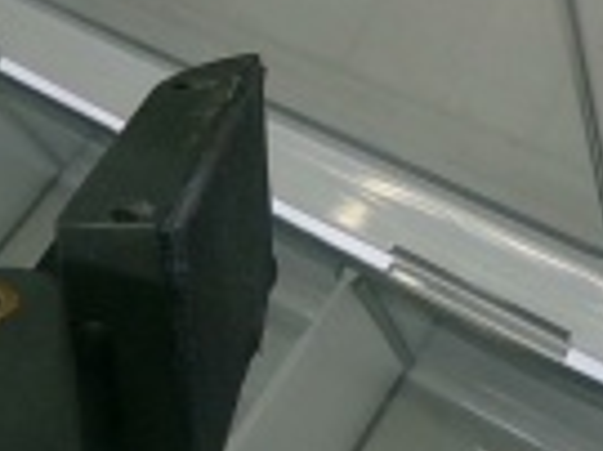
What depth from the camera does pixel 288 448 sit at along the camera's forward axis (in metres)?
0.15

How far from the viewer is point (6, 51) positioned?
20.2cm

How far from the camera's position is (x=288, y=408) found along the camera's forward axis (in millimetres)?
149

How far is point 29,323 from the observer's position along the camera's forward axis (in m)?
0.07

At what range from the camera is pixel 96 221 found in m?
0.08
